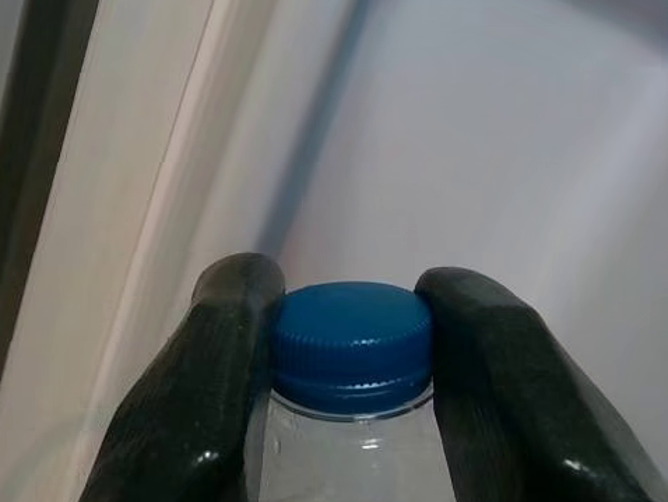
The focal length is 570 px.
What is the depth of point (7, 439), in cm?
18.3
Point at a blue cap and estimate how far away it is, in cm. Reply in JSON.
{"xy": [352, 341], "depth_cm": 8.2}
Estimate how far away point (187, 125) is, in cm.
13.8
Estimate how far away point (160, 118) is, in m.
0.14
